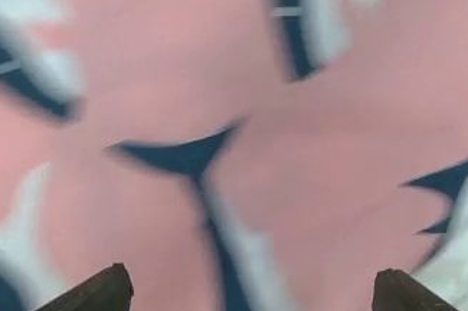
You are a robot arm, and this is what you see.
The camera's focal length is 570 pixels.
Does the pink garment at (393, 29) sit on the left-hand side of the gripper in this picture?
No.
Robot self-check: advance 180 mm in gripper direction; still short of the pink garment?
No.
